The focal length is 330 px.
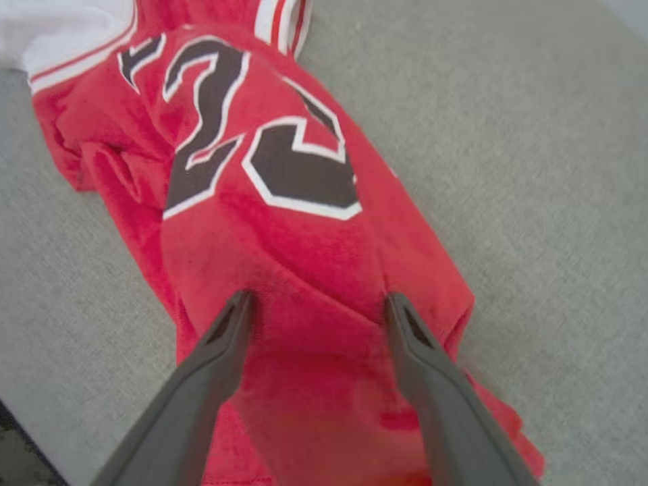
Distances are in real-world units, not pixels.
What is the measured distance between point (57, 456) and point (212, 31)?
214 mm

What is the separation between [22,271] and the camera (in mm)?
167

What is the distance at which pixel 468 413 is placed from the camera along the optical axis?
0.065 metres

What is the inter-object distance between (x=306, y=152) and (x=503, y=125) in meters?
0.160

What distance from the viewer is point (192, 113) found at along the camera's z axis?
0.394ft

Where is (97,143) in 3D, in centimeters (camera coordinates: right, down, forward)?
(-10.9, -4.8, 15.3)

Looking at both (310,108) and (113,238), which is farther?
(113,238)

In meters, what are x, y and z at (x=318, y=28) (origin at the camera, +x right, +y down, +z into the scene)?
(-0.003, -0.130, 0.198)

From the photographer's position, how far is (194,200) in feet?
0.327

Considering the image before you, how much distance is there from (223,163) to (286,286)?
42 millimetres

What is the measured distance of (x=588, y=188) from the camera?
0.645 ft

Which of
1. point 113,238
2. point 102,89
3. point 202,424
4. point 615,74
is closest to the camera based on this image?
point 202,424

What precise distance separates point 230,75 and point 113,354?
14.6 centimetres

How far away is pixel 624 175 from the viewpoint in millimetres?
203

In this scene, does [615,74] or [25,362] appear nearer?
[25,362]

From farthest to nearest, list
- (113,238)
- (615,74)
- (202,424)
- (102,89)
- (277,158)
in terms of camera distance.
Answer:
(615,74)
(113,238)
(102,89)
(277,158)
(202,424)

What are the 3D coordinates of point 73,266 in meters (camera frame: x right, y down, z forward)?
(-0.132, 0.013, 0.167)

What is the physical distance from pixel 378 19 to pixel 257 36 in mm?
96

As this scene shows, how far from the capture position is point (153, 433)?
5.9 centimetres

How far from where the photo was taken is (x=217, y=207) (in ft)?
0.316

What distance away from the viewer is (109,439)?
15.8cm

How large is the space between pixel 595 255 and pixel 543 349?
6.4 cm

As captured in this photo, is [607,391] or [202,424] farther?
[607,391]
